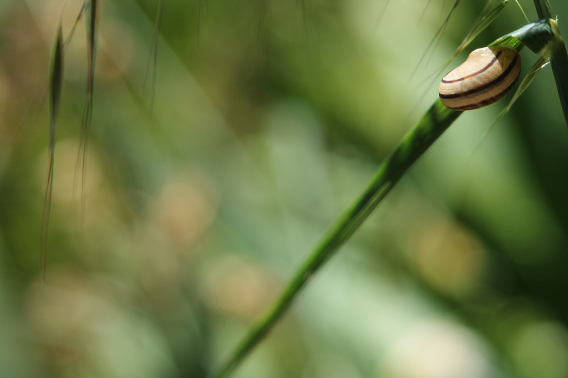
From where this photo was taken, how far away is the snail shell at pixel (481, 79)?
=> 3.4 inches
In this picture, how far from the camera is the point at (481, 73)?
=> 3.5 inches
Does the point at (506, 71) fall at a range of less than 6 inches from the camera?
=> Yep
If I'm looking through this camera, how far away is the point at (483, 81)?
=> 3.4 inches
How far is the point at (562, 72) from where the picture was taken?
=> 2.9 inches
